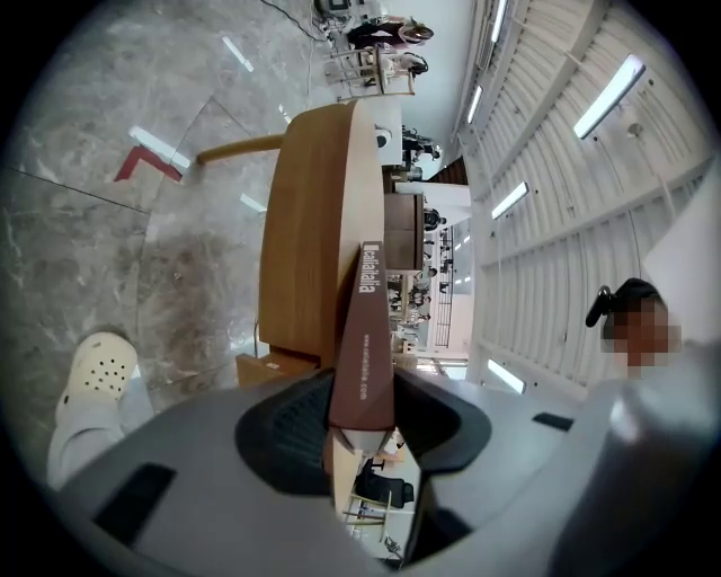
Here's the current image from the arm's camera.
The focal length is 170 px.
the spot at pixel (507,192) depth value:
7.8 feet
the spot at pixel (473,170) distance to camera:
11.1 feet
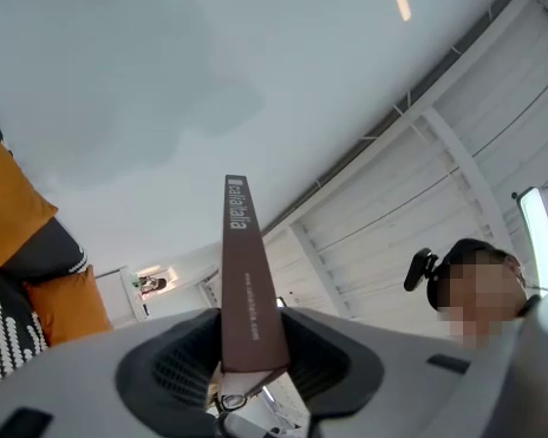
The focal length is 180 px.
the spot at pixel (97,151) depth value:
1.0 feet
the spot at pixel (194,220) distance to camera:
3.3 feet
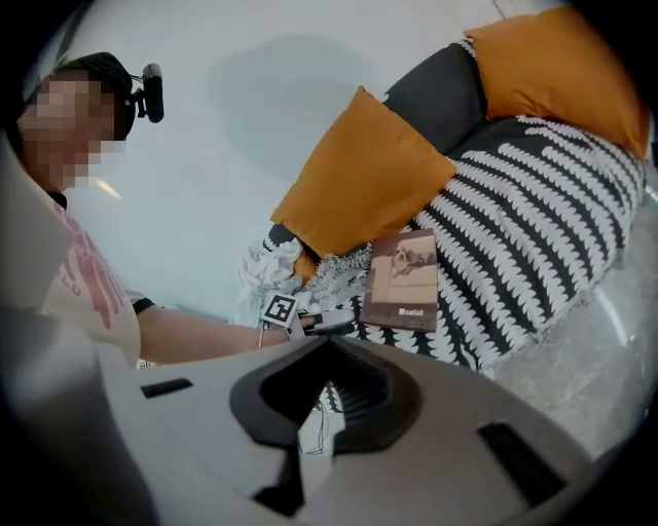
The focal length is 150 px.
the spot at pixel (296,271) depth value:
1.9 feet
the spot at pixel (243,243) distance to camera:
2.3 feet
